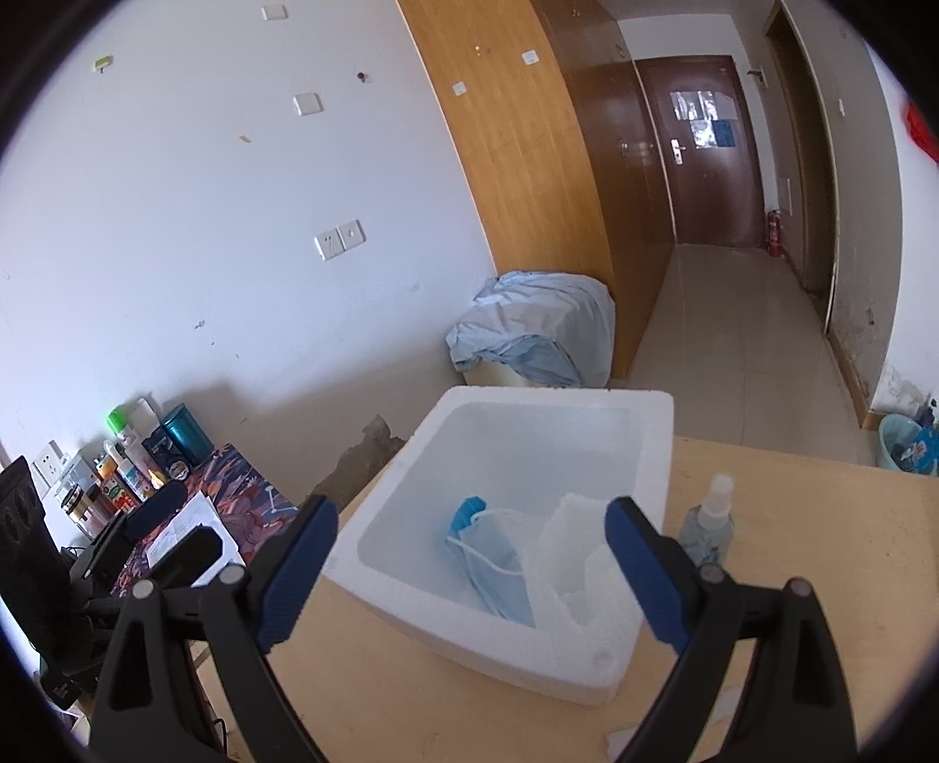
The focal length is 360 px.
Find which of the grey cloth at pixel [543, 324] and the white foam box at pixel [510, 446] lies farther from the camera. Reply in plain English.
Comparing the white foam box at pixel [510, 446] and the grey cloth at pixel [543, 324], the more distant object is the grey cloth.

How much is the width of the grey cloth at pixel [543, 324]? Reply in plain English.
The physical width of the grey cloth at pixel [543, 324] comes out to 25.8 inches.

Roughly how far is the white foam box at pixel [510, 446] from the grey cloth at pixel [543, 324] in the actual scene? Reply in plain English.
A string stretched from the white foam box at pixel [510, 446] to the grey cloth at pixel [543, 324] would measure 41.3 inches.

